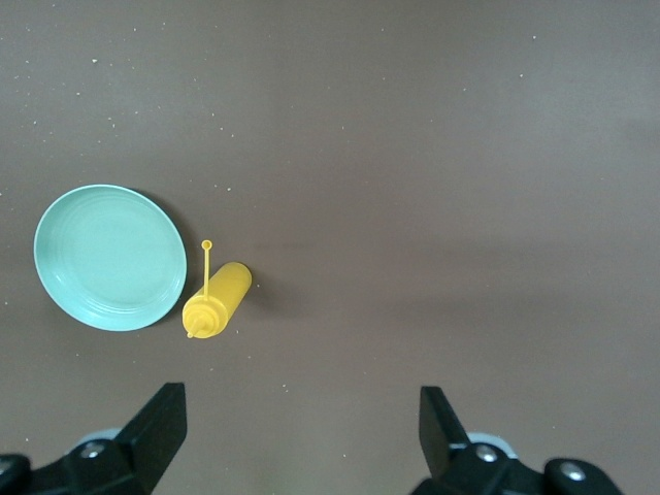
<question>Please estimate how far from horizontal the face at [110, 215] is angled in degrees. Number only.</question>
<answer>6</answer>
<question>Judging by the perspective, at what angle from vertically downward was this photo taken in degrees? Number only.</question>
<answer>12</answer>
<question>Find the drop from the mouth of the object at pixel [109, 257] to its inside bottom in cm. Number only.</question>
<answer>1.9</answer>
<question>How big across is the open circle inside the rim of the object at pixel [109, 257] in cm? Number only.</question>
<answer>18.6</answer>
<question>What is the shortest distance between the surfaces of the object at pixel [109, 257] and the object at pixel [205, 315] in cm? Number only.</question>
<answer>3.0</answer>
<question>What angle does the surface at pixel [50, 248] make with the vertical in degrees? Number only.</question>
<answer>54</answer>
